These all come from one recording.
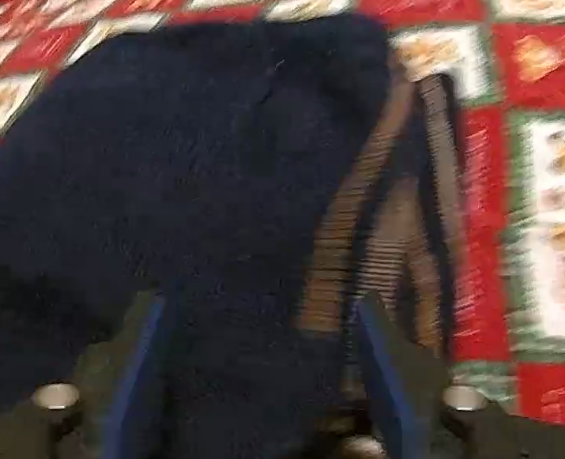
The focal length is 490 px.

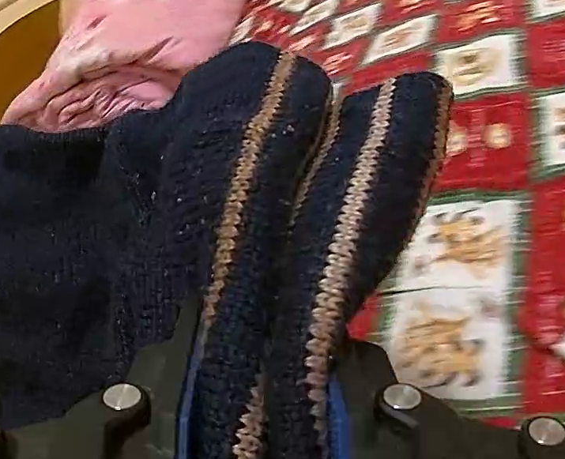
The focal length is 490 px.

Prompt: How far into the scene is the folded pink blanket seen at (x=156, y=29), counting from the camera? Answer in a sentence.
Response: The distance from the camera to the folded pink blanket seen at (x=156, y=29) is 81.3 cm.

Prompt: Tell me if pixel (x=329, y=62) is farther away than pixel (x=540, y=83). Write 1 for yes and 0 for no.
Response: 1

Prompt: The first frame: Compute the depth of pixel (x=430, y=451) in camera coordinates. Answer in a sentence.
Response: Seen from the camera, pixel (x=430, y=451) lies at a depth of 6.9 cm.

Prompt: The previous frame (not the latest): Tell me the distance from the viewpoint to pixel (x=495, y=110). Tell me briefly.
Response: The z-distance from the camera to pixel (x=495, y=110) is 24.9 cm.

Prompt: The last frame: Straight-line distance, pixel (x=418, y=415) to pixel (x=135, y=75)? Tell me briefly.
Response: Between pixel (x=418, y=415) and pixel (x=135, y=75), the distance is 84.9 cm.

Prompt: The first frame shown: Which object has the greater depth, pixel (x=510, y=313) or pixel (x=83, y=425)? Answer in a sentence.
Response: Of the two, pixel (x=510, y=313) and pixel (x=83, y=425), the farther is pixel (x=510, y=313).

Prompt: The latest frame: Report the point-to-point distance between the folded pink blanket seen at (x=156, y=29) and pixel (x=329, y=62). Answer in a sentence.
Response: Measured point to point, the folded pink blanket seen at (x=156, y=29) and pixel (x=329, y=62) are 40.9 cm apart.

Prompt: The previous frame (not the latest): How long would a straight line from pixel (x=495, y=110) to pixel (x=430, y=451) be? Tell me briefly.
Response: The distance from pixel (x=495, y=110) to pixel (x=430, y=451) is 22.7 cm.

